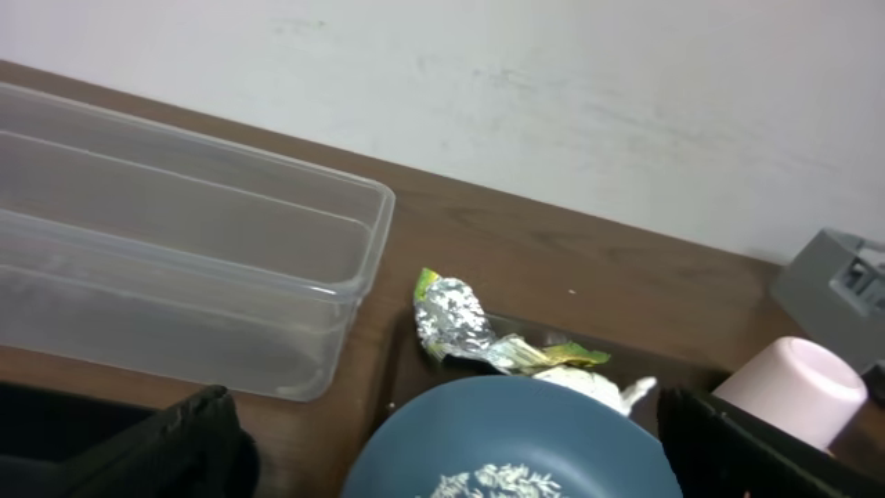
If the photo were rotated a quarter turn counterclockwise, would the white cup end up nearer the bottom or top?
=> top
Would at least one of these be false in the camera view: 'the white cup is left of the gripper', 'the gripper is right of the white cup'?
=> yes
